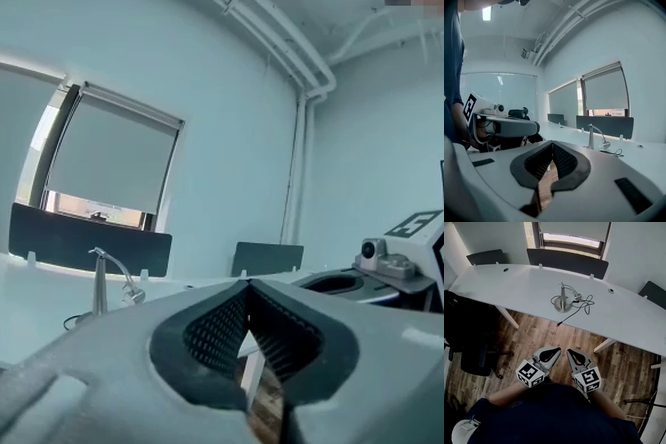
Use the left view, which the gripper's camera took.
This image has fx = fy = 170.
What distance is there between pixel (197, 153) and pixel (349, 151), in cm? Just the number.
143.7
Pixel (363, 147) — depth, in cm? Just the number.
118.0
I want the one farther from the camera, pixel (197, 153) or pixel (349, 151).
pixel (349, 151)
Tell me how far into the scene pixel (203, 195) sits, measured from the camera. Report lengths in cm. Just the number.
113.1
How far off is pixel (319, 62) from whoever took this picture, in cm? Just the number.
108.7
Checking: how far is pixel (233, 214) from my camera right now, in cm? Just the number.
126.6
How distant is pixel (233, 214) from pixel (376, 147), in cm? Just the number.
143.9
